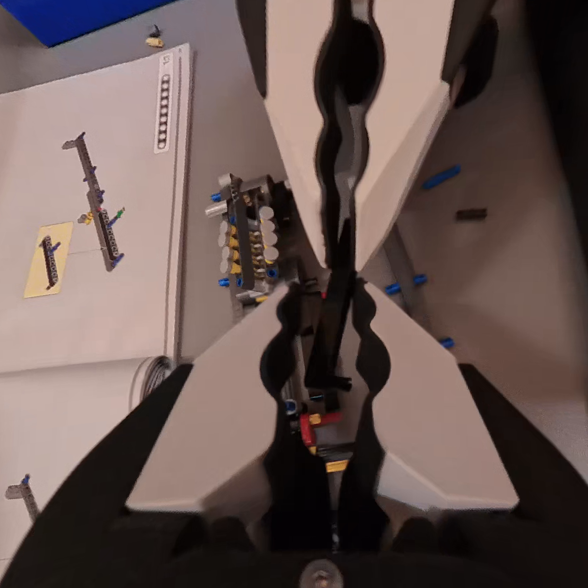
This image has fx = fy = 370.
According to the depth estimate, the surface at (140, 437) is 76 mm from the camera.
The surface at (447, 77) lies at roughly 115 mm from the camera.
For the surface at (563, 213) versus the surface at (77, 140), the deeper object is the surface at (77, 140).
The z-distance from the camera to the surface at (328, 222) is 136 mm.
